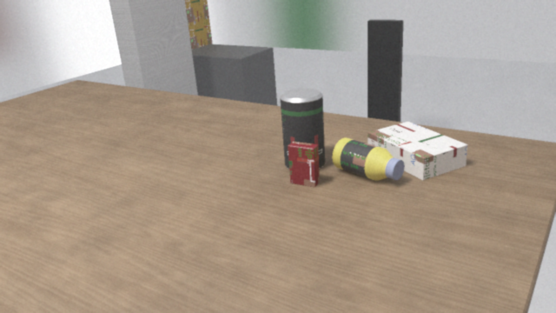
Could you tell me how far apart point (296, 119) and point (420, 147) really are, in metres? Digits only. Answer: 0.194
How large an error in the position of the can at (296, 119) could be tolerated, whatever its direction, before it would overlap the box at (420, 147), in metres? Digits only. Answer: 0.082
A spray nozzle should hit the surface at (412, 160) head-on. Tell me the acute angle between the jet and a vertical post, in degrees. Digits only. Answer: 90
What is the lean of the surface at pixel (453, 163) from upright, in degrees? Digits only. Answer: 0
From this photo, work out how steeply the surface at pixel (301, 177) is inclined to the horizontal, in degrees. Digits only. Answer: 90
